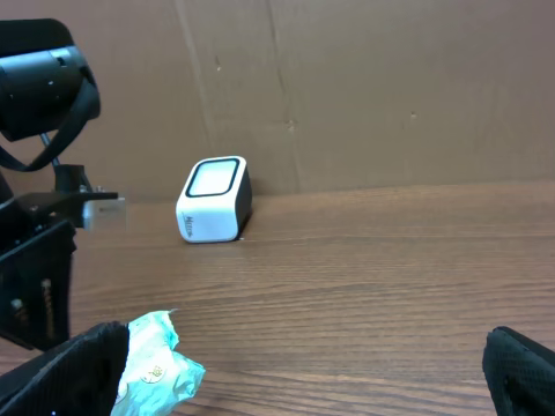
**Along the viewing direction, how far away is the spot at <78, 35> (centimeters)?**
About 63.5 centimeters.

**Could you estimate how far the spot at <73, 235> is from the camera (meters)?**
Looks like 0.270 meters.

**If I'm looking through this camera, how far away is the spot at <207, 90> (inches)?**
The camera is 24.3 inches from the spot at <207, 90>.

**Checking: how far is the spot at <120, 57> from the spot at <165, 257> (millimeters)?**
About 346 millimeters apart.

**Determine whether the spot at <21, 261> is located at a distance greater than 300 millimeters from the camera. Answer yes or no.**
No.

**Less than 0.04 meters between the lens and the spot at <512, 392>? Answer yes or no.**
No.

